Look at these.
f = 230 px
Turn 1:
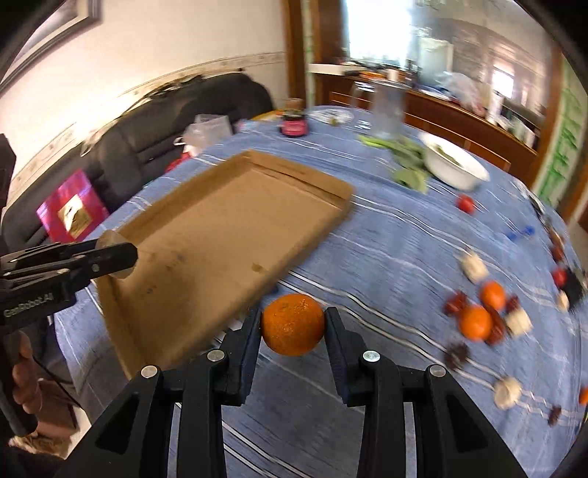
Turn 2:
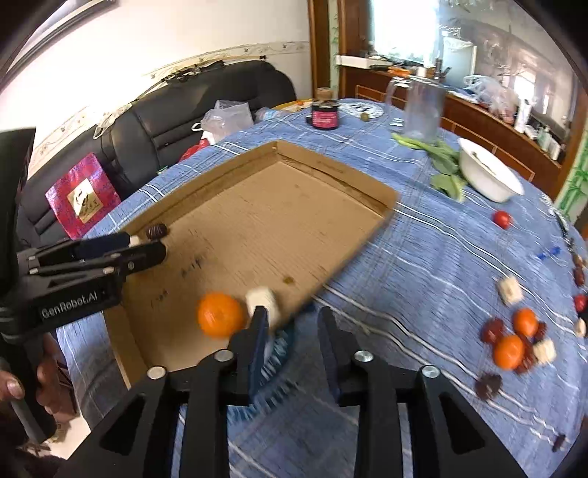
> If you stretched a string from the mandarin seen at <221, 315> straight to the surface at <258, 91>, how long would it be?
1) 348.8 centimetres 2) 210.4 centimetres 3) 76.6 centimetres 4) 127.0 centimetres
4
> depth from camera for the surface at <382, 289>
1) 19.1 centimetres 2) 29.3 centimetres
1
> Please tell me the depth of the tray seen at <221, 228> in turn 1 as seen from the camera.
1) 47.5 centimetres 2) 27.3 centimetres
2
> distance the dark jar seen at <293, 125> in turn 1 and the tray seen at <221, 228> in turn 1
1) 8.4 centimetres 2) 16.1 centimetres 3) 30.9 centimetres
3
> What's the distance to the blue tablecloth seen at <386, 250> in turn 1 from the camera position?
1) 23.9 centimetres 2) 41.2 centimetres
1
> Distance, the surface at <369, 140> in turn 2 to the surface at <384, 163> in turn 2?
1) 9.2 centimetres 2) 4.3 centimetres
1
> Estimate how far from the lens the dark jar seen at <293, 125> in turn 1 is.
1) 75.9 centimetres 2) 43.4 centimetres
2
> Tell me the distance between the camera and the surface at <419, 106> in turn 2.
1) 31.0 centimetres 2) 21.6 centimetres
1
